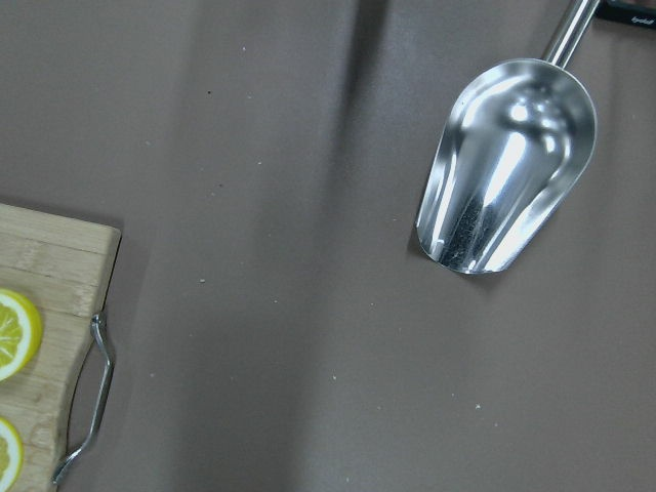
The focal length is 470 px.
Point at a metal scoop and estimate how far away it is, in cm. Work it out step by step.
Location: (507, 169)
Edge pixels: (463, 89), (578, 179)
Size in pixels = √((578 - 463)² + (179 - 89)²) = 146 px
Actual size ≈ 9.7 cm
Depth = focal length × actual size / size in pixels = 470 × 9.7 / 146 = 31.2 cm
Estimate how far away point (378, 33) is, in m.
0.368
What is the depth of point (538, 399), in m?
0.336
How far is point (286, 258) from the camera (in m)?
0.348
